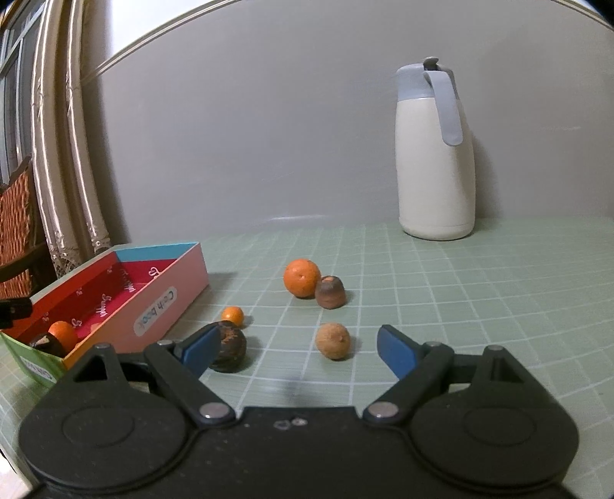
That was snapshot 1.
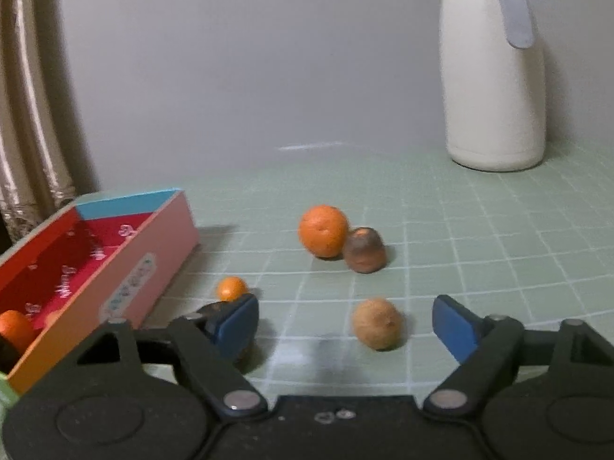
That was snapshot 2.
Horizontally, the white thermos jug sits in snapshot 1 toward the right.
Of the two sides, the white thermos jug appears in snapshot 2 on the right.
